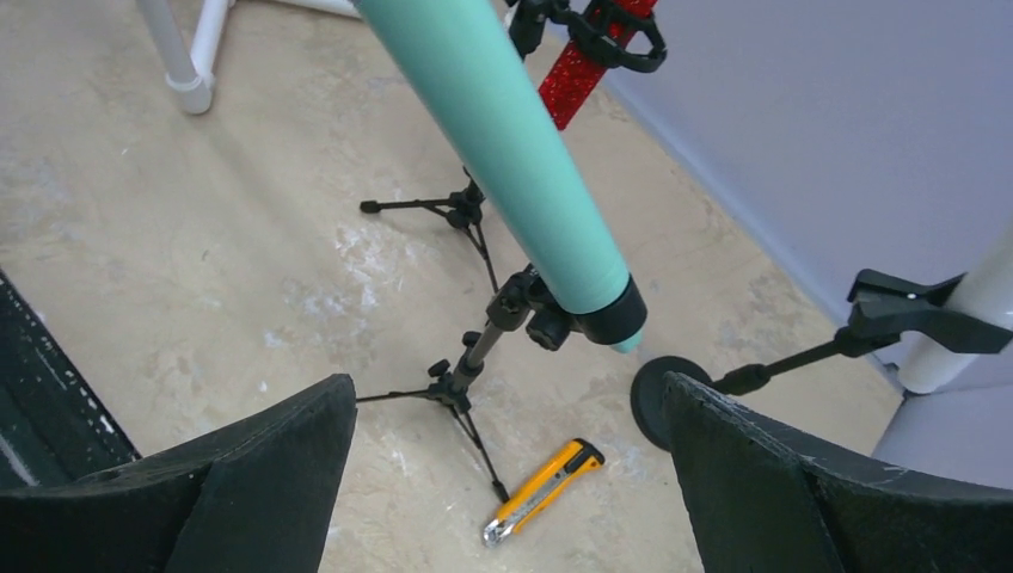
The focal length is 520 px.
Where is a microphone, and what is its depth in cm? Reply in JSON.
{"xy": [444, 41], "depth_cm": 14.0}
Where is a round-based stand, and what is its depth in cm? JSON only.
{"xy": [649, 381], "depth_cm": 58.4}
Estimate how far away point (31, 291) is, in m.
0.469
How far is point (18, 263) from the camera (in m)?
0.475
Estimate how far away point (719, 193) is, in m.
0.736
